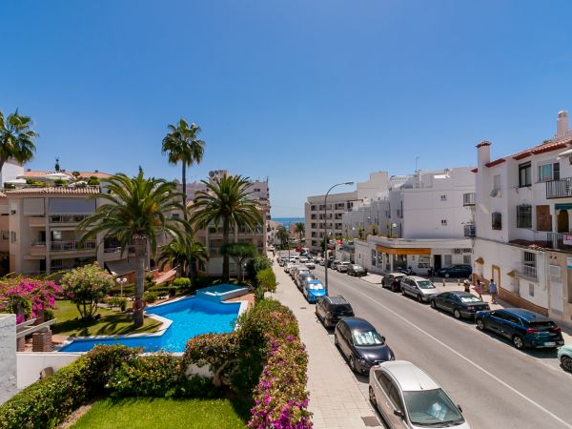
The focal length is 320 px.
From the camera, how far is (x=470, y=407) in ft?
34.8

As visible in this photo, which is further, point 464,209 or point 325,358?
point 464,209

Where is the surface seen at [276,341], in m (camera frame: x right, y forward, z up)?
(-0.30, 10.70, -4.30)

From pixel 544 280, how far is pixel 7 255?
51.2 meters

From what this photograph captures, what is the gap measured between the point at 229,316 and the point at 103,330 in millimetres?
8881

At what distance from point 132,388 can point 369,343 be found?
963 cm

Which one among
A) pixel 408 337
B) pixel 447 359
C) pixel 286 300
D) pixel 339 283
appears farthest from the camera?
pixel 339 283

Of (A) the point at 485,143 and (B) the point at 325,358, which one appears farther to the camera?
(A) the point at 485,143

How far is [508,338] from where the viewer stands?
16613 mm

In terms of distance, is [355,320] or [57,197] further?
[57,197]

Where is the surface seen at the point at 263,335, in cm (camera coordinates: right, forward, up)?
(-83, 1178, -449)

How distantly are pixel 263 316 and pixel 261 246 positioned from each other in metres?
29.4

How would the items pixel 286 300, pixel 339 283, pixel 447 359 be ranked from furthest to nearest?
pixel 339 283 > pixel 286 300 > pixel 447 359

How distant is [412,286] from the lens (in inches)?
1103

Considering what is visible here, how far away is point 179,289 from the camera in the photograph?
32.4 meters

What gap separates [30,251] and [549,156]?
46.5m

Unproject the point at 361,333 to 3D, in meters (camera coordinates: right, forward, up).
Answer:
(3.42, 14.23, -5.35)

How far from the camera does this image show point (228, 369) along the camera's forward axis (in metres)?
12.0

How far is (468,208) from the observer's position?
4135 cm

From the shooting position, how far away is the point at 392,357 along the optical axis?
1305 cm

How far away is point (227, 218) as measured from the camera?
33164 millimetres

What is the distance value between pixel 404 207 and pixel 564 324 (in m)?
25.9

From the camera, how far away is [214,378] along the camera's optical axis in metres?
12.2
